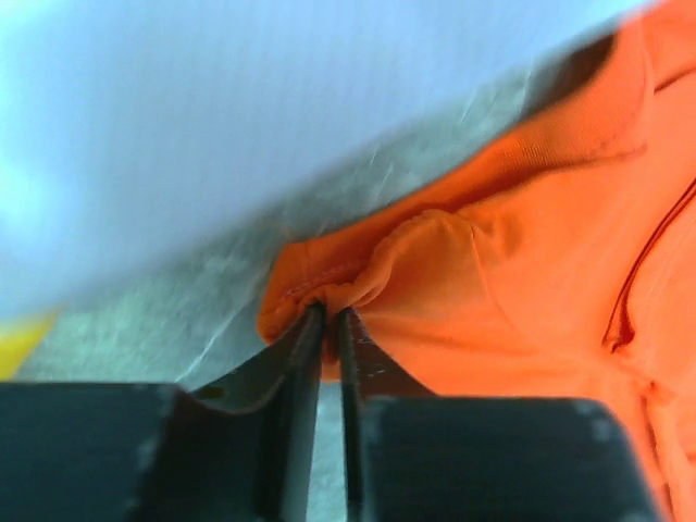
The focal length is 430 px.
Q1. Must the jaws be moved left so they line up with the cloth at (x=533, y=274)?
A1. no

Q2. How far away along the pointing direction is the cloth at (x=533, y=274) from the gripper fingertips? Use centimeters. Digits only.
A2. 1.9

